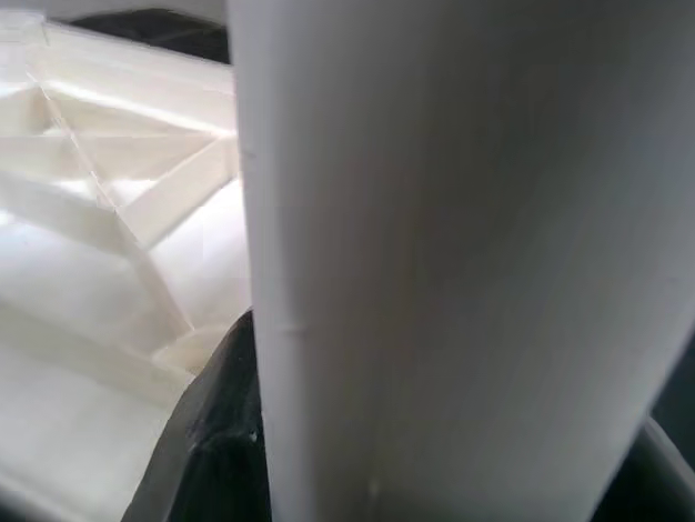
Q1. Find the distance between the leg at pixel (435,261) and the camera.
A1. It's 49 millimeters away.

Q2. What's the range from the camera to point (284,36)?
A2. Somewhere near 44 millimeters.

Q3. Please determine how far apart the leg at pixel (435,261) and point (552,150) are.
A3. Just about 16 millimeters.

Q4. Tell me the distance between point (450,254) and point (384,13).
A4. Estimated: 25 millimeters.

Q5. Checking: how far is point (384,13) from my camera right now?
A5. I'd say 41 millimeters.

